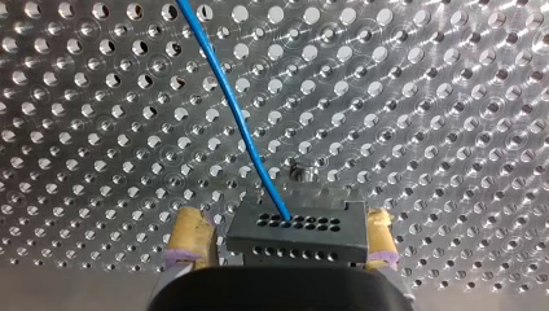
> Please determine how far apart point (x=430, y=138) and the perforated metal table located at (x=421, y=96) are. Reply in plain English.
Taking depth into account, point (x=430, y=138) and the perforated metal table located at (x=421, y=96) are 0.030 metres apart.
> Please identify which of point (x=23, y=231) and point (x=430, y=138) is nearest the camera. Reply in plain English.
Between point (x=23, y=231) and point (x=430, y=138), the one closer to the camera is point (x=430, y=138).
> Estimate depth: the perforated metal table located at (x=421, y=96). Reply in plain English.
The depth at the perforated metal table located at (x=421, y=96) is 0.243 metres.
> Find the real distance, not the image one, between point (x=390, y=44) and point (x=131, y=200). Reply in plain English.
The 3D distance between point (x=390, y=44) and point (x=131, y=200) comes to 0.209 metres.
